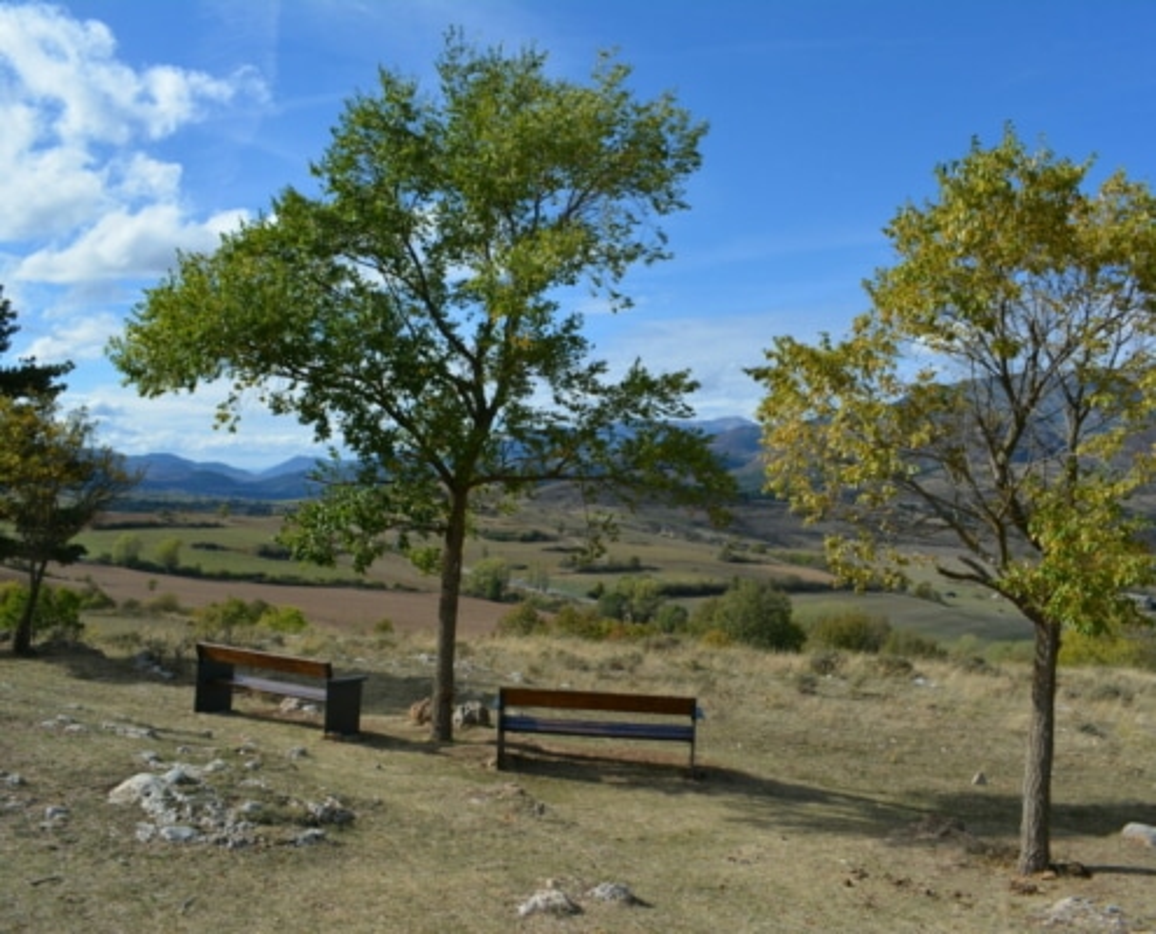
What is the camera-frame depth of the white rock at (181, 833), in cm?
821.9
